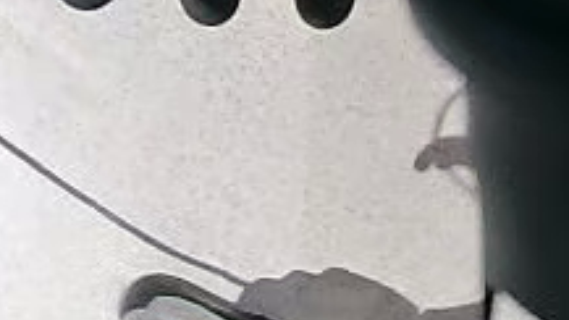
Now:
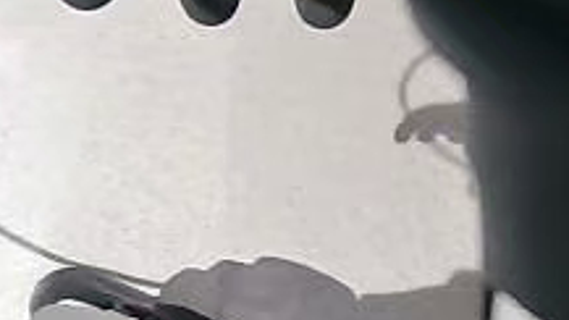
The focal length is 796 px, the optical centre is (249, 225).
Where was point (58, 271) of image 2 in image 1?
[145, 277]
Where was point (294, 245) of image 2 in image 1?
[372, 258]
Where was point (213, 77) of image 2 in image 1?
[293, 94]
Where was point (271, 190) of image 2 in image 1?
[347, 205]
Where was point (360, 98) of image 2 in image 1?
[428, 113]
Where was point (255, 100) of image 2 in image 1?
[333, 119]
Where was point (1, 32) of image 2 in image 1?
[95, 53]
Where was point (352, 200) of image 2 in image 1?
[426, 216]
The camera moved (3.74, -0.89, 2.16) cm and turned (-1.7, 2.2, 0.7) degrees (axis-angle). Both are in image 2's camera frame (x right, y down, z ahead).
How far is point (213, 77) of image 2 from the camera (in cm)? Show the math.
In image 1: (293, 94)
Lens distortion: small
Without the rotation = (293, 94) rotated by (1.7, -2.2, -0.7) degrees = (261, 69)
Shift in x = 261 - 213 = 48 px
Pixels from centre = 261 - 249 = 12 px
Depth = (focal length * move right - pixels from centre * move ahead) / shift = (796 * 3.74 - 12 * 2.16) / 48 = (2977.04 - 25.92) / 48 = 2951.12 / 48 = 61.5 cm
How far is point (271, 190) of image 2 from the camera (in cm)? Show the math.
In image 1: (347, 205)
Lens distortion: small
Without the rotation = (347, 205) rotated by (1.7, -2.2, -0.7) degrees = (316, 180)
Shift in x = 316 - 271 = 45 px
Pixels from centre = 316 - 249 = 67 px
Depth = (focal length * move right - pixels from centre * move ahead) / shift = (796 * 3.74 - 67 * 2.16) / 45 = (2977.04 - 144.72) / 45 = 2832.32 / 45 = 62.9 cm
